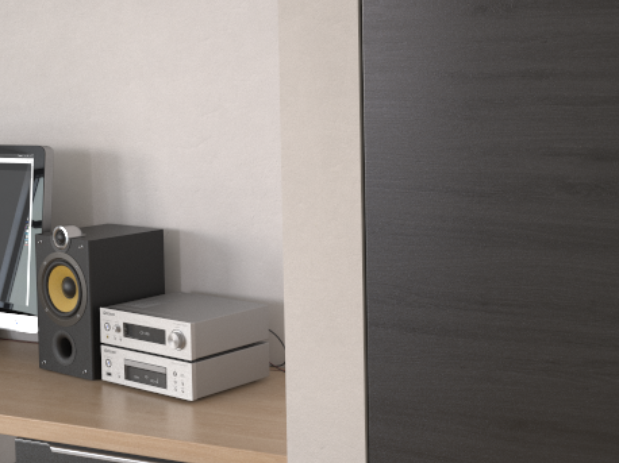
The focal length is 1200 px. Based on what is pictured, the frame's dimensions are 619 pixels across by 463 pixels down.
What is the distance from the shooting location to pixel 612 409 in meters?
1.99

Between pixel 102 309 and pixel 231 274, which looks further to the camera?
pixel 231 274

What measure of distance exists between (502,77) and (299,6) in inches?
14.9

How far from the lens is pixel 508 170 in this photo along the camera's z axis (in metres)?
2.00

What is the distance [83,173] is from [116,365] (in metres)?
0.58

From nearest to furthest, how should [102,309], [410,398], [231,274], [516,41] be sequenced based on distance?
[516,41], [410,398], [102,309], [231,274]

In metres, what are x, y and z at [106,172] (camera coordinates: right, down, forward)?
(-0.51, -0.15, 3.01)

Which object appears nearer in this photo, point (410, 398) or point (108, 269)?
point (410, 398)

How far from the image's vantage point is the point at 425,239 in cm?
207

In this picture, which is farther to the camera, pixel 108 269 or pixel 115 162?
pixel 115 162

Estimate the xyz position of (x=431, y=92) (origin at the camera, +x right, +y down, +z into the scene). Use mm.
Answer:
(204, -235, 2037)

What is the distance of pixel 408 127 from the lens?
6.76ft

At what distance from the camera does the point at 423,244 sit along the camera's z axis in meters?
2.08

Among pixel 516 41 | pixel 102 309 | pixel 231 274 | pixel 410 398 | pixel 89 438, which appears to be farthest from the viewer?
pixel 231 274

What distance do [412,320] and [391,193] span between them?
221mm

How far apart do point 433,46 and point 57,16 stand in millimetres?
1319

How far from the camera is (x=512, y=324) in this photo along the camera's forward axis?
2.04 meters

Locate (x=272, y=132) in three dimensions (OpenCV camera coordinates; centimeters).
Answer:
(-9, -23, 281)

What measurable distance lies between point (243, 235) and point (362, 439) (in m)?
0.83

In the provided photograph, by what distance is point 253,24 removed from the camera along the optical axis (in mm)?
2797

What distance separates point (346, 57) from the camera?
6.83ft

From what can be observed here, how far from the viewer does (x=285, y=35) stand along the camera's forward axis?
212 centimetres

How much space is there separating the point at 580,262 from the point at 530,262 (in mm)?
79
